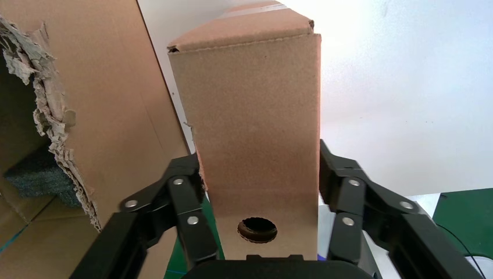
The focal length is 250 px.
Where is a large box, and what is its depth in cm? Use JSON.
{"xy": [245, 58], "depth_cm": 9.1}
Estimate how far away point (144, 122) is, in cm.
29.6
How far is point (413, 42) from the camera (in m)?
0.308
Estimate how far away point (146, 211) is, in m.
0.106
